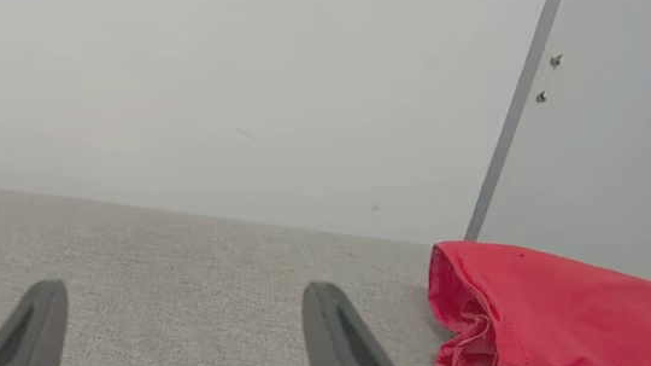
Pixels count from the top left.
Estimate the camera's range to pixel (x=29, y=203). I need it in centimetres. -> ~40.3 centimetres
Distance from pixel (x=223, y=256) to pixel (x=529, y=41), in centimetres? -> ~40.2 centimetres
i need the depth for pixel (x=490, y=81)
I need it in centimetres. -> ~64.3 centimetres
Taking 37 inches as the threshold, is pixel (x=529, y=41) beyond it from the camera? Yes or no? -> No
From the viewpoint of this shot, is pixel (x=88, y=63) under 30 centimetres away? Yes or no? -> No
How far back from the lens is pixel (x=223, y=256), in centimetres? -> ~38.4 centimetres
